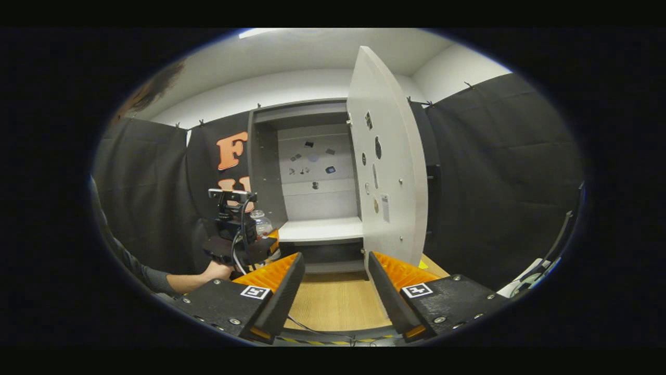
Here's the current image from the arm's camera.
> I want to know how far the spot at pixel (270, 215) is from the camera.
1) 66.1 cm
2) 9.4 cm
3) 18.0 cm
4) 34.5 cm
1) 66.1 cm
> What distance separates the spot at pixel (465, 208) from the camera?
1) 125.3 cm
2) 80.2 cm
2) 80.2 cm
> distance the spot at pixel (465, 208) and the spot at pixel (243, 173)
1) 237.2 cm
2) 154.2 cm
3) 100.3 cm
2) 154.2 cm
